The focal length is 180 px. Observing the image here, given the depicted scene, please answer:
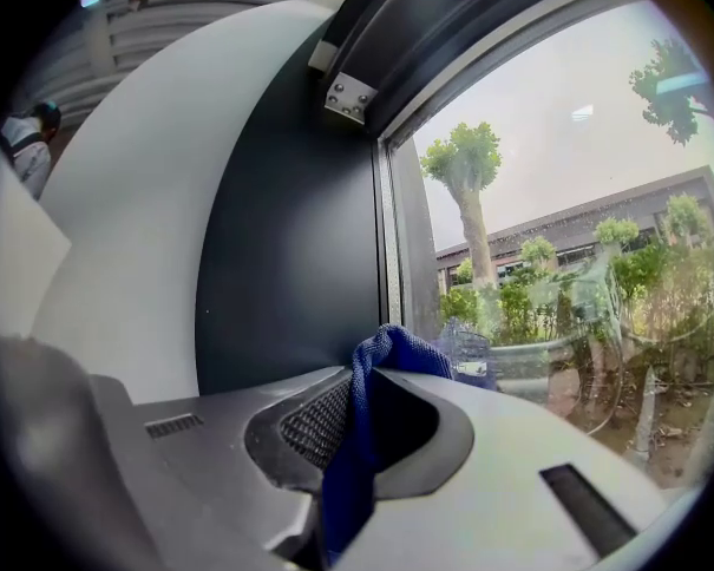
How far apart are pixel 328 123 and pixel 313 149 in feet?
0.147

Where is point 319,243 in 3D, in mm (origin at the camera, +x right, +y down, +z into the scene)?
(-27, -30, 123)

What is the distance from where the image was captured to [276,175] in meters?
0.110

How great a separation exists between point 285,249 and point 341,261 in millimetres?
41

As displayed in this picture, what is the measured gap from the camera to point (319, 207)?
0.125 meters

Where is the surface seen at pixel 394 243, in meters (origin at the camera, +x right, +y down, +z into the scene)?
(0.033, -0.037, 0.153)

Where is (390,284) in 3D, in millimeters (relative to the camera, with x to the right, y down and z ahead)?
(27, 0, 146)

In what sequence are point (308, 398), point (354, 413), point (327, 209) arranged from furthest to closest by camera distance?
1. point (327, 209)
2. point (354, 413)
3. point (308, 398)

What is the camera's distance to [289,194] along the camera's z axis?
0.114m

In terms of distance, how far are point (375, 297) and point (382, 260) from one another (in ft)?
0.106

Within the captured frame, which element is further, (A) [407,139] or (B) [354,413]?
(A) [407,139]

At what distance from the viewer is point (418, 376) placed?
0.087 metres

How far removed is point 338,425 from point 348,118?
263mm

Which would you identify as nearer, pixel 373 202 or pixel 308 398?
pixel 308 398

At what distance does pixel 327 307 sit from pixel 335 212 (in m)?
0.072

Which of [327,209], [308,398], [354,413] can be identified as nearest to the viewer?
[308,398]

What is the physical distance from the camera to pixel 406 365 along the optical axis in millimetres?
99

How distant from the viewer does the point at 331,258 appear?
126 millimetres

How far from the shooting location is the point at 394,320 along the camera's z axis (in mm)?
144

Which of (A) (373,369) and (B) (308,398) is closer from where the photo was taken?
(B) (308,398)

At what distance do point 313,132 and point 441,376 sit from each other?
0.683 ft

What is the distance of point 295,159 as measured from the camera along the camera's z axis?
0.385 feet

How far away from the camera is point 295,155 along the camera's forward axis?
118mm
